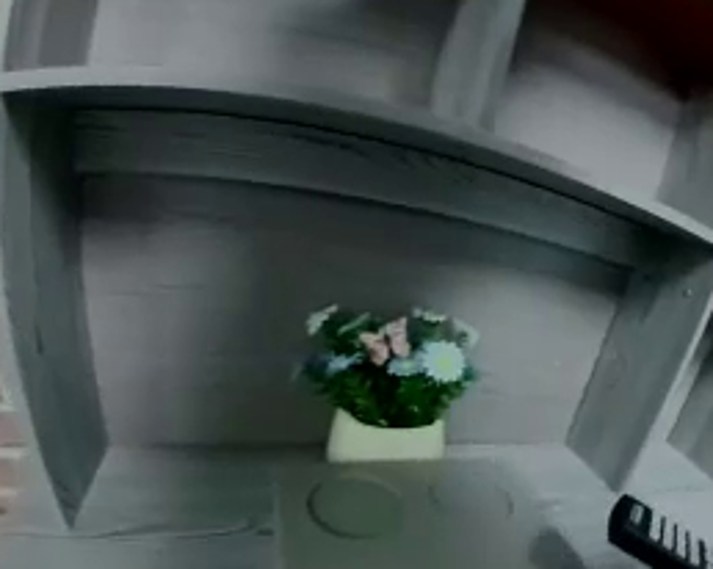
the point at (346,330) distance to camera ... 16 inches
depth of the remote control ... 7 inches
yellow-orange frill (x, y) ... yellow-orange frill not visible
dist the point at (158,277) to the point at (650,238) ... 22 inches
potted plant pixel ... (393,379)
